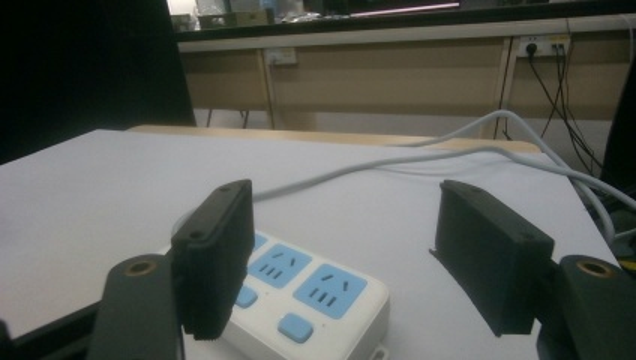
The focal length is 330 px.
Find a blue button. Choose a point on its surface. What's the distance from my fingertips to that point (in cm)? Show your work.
Where the fingertips would meet: pixel (343, 199), depth: about 11.2 cm
Blue button: pixel (294, 326), depth: about 17.2 cm
Ahead = object depth - fingertip depth = 17.2 - 11.2 = 6.0 cm
Right of the fingertips: about -2.1 cm
Down from the fingertips: about 7.1 cm
Total distance = sqrt(ahead^2 + right^2 + down^2) = sqrt(6.0^2 + (-2.1)^2 + 7.1^2) = 9.5 cm
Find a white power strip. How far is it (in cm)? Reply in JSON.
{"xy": [309, 314], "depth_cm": 18.1}
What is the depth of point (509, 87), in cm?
151.3
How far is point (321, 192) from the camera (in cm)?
35.9
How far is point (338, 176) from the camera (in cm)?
39.2
